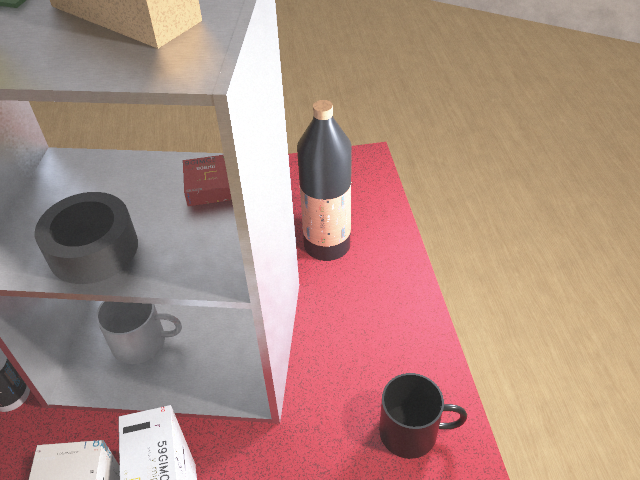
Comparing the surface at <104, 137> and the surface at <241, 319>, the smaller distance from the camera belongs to the surface at <241, 319>.
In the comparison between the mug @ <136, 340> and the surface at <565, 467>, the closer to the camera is the mug @ <136, 340>.
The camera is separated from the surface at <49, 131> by 2629 mm.
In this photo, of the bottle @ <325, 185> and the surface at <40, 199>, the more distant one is the bottle @ <325, 185>.
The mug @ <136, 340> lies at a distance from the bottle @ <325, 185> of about 382 mm.
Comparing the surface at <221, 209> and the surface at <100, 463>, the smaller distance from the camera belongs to the surface at <100, 463>.
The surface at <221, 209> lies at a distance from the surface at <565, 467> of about 1242 mm.
